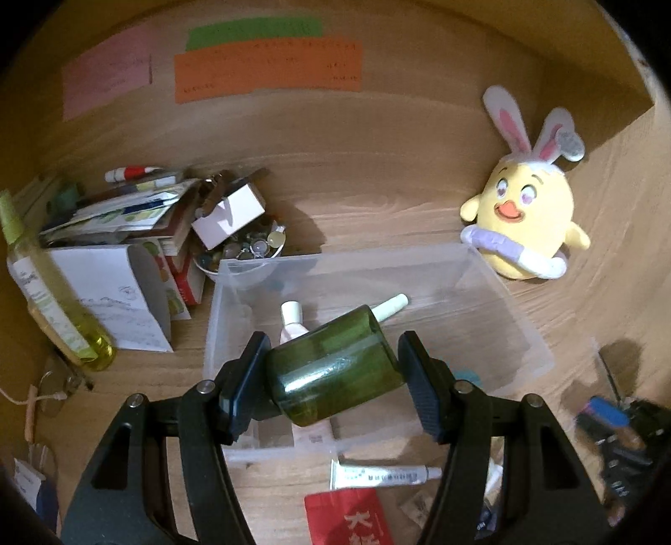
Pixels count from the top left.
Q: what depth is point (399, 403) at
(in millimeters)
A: 197
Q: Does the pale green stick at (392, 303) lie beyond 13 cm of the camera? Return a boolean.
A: True
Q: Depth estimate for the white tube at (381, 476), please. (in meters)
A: 0.142
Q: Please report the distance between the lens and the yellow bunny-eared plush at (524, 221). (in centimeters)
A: 25.6
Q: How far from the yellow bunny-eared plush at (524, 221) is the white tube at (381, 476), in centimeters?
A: 31.5
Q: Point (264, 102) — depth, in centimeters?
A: 22.9
